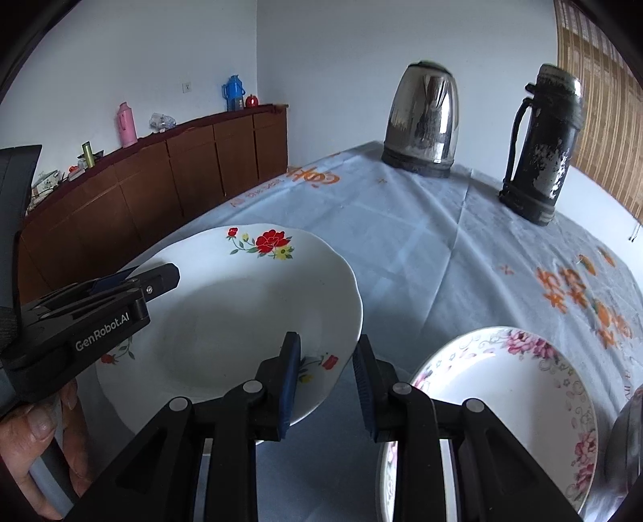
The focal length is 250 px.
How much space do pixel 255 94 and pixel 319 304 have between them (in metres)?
2.74

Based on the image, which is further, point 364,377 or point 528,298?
point 528,298

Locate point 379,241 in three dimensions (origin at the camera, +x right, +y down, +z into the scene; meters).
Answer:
(0.060, -0.038, 0.261)

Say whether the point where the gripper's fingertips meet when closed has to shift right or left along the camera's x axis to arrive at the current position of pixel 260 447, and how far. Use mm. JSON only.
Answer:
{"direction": "left", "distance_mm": 38}

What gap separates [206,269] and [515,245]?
0.38 metres

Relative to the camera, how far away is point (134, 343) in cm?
13.0

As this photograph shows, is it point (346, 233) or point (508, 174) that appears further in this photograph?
point (508, 174)

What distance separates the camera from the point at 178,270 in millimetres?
163

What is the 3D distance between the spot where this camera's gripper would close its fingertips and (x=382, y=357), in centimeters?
5.6

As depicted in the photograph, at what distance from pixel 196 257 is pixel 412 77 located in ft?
1.58

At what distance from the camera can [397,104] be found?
396mm

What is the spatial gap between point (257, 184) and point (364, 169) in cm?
195.6

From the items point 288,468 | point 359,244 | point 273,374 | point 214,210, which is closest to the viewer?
point 273,374

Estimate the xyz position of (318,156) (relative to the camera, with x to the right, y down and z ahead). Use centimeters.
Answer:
(-5.1, -110.5, 208.6)

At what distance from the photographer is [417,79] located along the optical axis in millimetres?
328

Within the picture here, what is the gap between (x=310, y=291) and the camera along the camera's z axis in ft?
0.53

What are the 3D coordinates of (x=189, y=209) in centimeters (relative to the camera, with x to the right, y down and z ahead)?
(-103.9, -51.4, 165.1)

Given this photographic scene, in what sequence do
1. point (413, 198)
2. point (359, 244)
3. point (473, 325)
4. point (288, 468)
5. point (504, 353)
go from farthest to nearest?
point (413, 198)
point (359, 244)
point (473, 325)
point (504, 353)
point (288, 468)

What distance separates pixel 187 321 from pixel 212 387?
5.5 cm

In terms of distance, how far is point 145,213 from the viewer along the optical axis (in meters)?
1.34

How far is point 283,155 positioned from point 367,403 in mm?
2515

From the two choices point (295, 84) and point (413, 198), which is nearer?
point (413, 198)

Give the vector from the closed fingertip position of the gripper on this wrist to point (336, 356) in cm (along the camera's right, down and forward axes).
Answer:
(0.5, 0.2, -1.4)

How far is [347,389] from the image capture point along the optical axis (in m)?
0.14

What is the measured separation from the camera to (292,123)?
201.0 centimetres

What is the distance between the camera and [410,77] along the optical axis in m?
0.34

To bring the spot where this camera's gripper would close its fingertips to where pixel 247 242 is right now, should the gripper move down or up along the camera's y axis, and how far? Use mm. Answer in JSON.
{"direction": "up", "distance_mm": 64}
